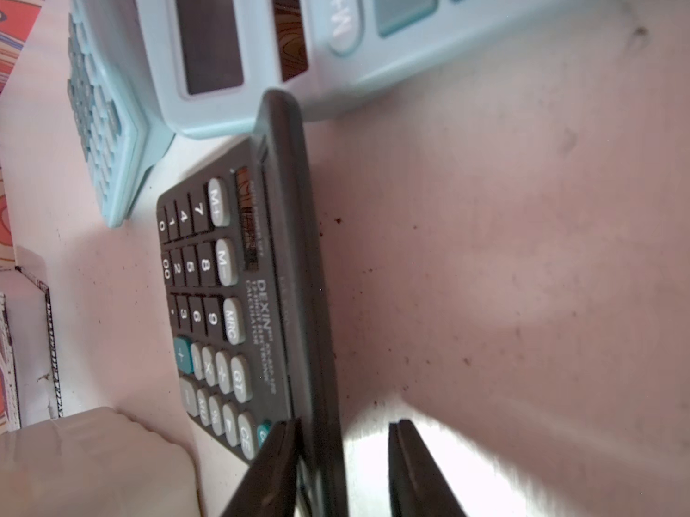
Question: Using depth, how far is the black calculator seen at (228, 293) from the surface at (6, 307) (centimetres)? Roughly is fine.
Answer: about 48 centimetres

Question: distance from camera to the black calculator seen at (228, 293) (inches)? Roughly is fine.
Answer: about 4 inches

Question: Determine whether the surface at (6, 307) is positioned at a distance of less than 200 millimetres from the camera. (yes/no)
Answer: no

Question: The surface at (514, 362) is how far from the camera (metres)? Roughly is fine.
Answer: about 0.09 metres

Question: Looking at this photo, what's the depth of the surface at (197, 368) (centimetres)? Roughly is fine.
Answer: about 14 centimetres

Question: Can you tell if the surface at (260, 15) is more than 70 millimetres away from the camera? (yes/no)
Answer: yes

